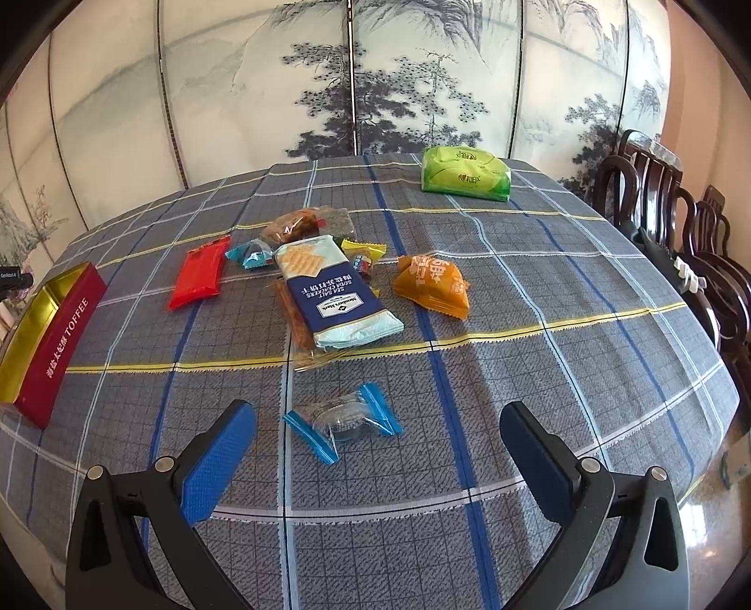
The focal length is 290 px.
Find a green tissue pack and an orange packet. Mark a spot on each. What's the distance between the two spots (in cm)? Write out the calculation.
Green tissue pack: pixel (464, 173), depth ≈ 36.8 cm
Orange packet: pixel (433, 284), depth ≈ 21.4 cm
Difference in the image plane ≈ 20.2 cm
Depth difference = 36.8 - 21.4 = 15.4 cm
Total distance = √(difference in the image plane² + depth difference²) = √(20.2² + 15.4²) = 25.4 cm
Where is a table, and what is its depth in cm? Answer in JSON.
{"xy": [563, 291], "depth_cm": 25.0}
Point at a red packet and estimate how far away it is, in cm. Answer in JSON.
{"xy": [200, 272], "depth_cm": 26.0}
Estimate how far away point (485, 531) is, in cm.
11.9
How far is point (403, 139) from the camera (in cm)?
66.6
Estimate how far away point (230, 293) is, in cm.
25.5
